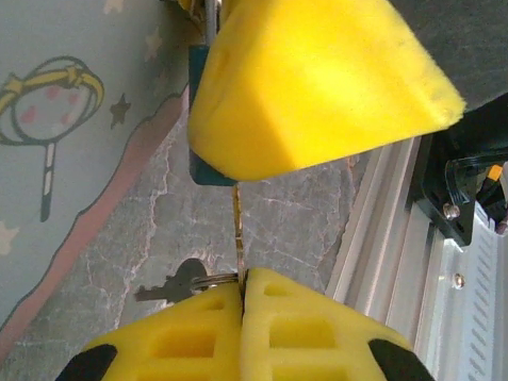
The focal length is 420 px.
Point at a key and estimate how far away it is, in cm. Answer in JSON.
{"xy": [175, 291], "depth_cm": 17.5}
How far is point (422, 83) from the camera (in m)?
0.052
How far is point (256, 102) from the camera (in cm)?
5.7
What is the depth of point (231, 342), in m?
0.065
